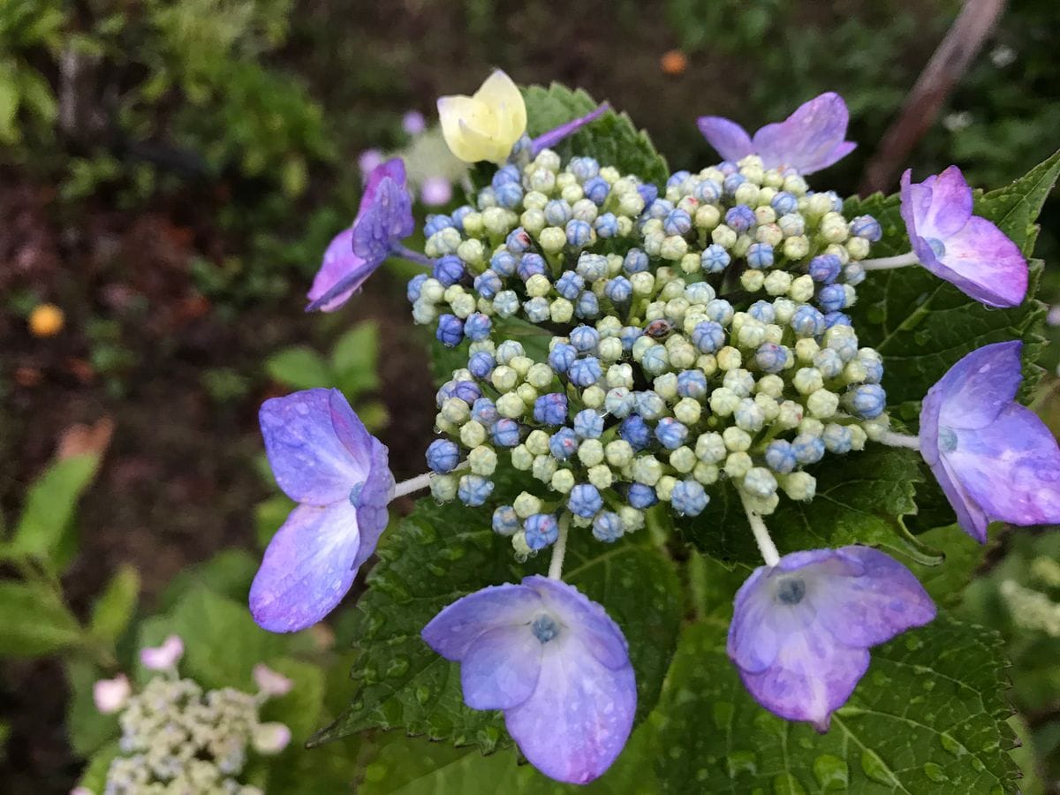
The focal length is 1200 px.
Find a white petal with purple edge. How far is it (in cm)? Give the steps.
Location: (574, 714)
Edges: (556, 779), (592, 653)
Apparent span = sqrt((592 - 556)^2 + (779 - 653)^2) = 131 px
Physical span ≈ 1.5 cm
Depth = focal length * physical span / apparent span = 1200 * 1.5 / 131 = 13.7 cm
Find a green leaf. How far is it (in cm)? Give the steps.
Location: (463, 569)
Edges: (355, 648), (673, 576)
Apparent span = sqrt((673 - 355)^2 + (648 - 576)^2) = 326 px
Physical span ≈ 4.3 cm
Depth = focal length * physical span / apparent span = 1200 * 4.3 / 326 = 15.8 cm
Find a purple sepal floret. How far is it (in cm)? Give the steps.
Location: (322, 510)
Edges: (301, 629), (335, 389)
Apparent span = sqrt((335 - 301)^2 + (629 - 389)^2) = 242 px
Physical span ≈ 3.1 cm
Depth = focal length * physical span / apparent span = 1200 * 3.1 / 242 = 15.4 cm
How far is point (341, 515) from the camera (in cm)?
15.6
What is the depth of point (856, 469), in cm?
14.9
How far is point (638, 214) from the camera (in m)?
0.165
